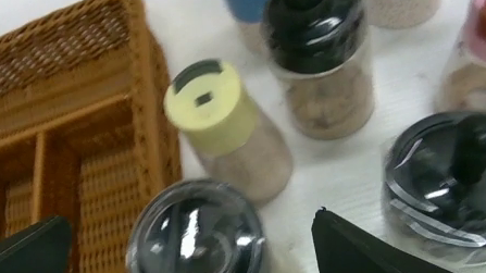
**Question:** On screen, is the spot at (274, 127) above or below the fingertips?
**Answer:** above

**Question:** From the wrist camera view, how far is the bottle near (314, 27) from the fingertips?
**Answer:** approx. 13.6 centimetres

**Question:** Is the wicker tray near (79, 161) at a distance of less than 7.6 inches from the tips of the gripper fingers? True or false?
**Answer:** false

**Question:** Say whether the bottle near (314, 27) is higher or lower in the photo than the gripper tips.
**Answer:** higher

